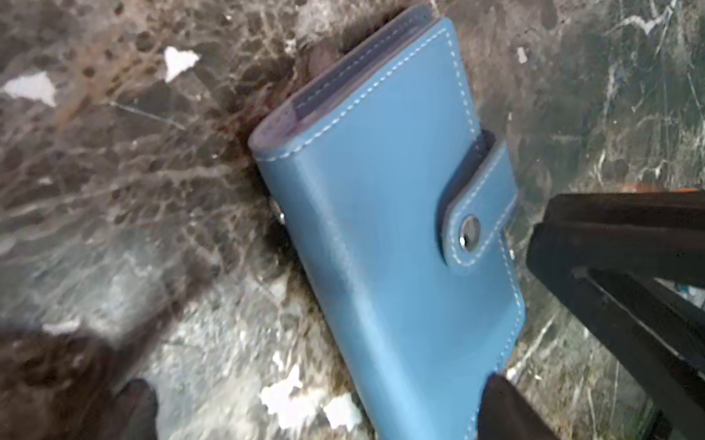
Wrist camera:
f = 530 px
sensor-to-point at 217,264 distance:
4.7in
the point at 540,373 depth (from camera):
9.7in
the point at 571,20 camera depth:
9.3in
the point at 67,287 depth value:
3.8in
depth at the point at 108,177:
3.8in
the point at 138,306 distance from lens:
4.2in
